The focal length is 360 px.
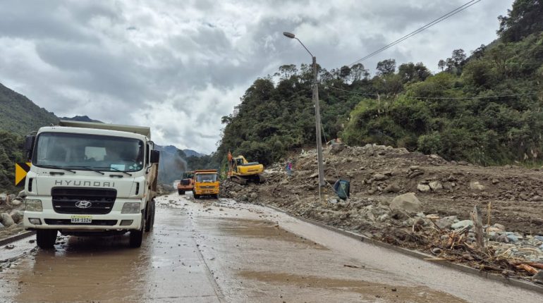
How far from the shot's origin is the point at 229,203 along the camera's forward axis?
2658cm

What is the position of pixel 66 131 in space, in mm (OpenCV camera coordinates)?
(-4468, -438, 7758)

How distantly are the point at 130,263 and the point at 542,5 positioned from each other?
87.3m

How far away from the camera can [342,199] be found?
59.3ft

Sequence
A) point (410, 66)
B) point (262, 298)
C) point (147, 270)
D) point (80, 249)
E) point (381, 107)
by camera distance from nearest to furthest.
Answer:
point (262, 298)
point (147, 270)
point (80, 249)
point (381, 107)
point (410, 66)

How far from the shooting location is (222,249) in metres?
8.93

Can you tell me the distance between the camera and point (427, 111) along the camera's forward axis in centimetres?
3856

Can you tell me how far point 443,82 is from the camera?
4497 cm

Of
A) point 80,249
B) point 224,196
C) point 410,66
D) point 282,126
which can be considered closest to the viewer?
point 80,249

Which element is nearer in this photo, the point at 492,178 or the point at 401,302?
the point at 401,302

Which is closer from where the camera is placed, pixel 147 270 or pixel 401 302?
pixel 401 302

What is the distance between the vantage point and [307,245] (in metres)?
10.3

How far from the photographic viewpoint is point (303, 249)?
958 centimetres

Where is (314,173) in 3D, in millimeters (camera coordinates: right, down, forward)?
(3459, 1801, 28844)

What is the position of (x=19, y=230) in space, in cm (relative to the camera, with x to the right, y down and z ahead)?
(-765, 241, 1079)

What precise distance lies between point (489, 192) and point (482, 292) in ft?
45.6

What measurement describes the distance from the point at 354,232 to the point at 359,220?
4.34 ft

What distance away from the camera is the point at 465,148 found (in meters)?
34.8

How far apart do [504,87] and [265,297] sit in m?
46.0

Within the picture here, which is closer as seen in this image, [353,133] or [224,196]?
[224,196]

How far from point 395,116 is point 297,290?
122 feet

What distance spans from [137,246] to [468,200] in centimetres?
1542

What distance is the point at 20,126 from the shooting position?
210 ft
